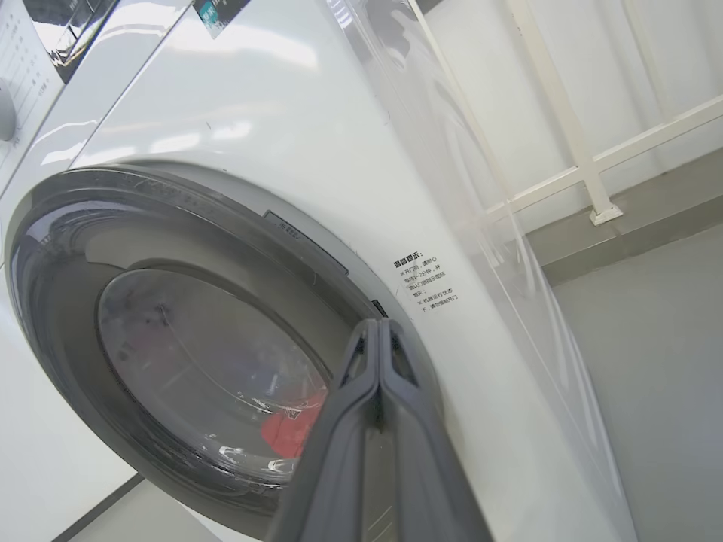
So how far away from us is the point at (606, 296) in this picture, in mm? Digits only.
897
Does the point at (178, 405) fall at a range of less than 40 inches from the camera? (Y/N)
Y
